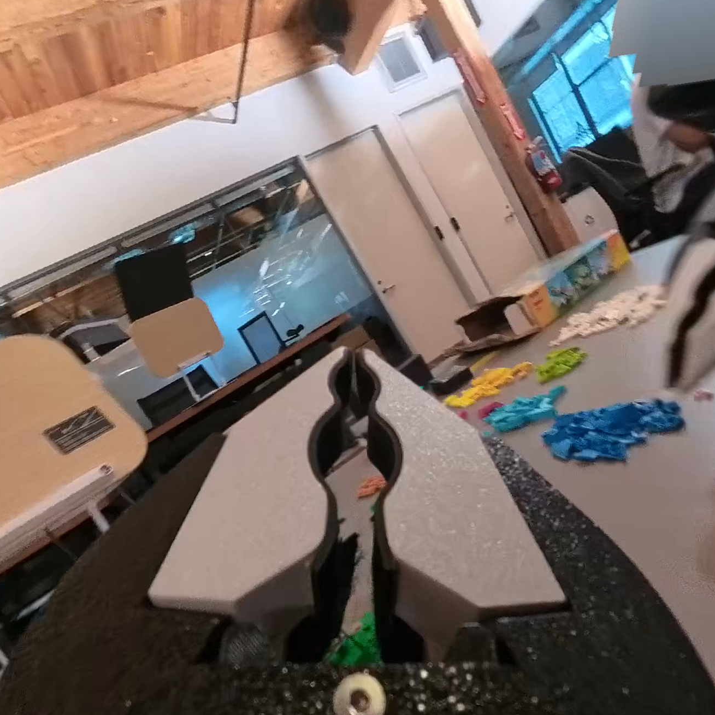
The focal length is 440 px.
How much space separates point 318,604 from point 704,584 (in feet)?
0.704

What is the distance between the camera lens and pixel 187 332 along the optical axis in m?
1.752

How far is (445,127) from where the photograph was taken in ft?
17.006

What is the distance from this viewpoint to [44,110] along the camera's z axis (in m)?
3.613

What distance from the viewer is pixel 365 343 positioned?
4507mm

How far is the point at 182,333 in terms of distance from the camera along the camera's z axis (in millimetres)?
1739

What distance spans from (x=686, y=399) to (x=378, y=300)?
14.279ft

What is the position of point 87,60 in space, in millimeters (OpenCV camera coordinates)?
(-1996, -2153, 3459)

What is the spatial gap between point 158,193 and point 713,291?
4.370 meters

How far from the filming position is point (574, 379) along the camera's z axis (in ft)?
1.488

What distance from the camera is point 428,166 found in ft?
16.530

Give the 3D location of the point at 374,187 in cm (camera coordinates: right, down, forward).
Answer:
(17.5, -172.9, 477.1)

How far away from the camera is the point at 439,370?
0.838 metres

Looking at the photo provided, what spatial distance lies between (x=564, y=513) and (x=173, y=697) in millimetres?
66

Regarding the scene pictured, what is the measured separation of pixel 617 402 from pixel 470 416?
178 mm

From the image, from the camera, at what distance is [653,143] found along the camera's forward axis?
212.1 cm

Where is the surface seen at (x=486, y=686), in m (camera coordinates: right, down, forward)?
(0.015, 0.038, 0.048)
